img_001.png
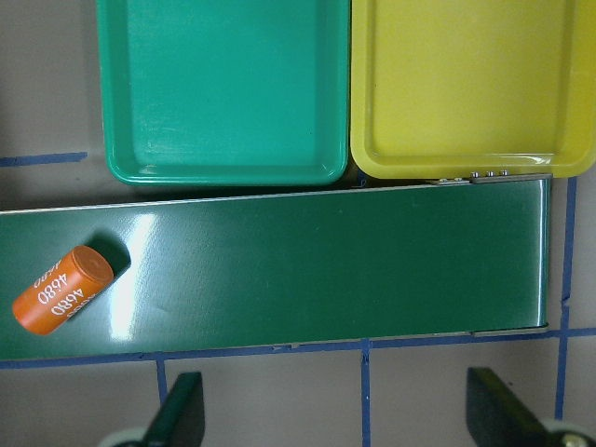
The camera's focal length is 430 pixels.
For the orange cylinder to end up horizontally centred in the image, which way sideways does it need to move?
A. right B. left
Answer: A
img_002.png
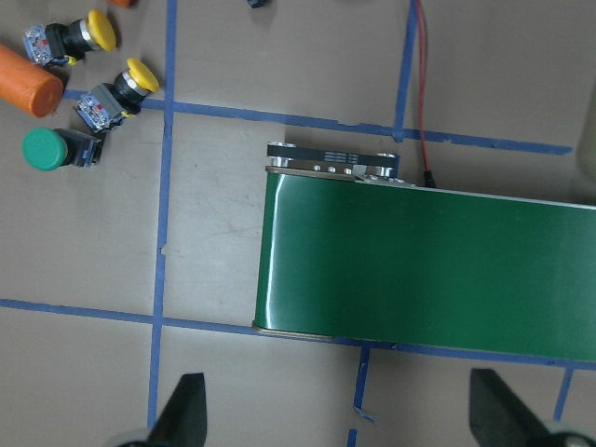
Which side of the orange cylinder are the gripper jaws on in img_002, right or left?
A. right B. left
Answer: A
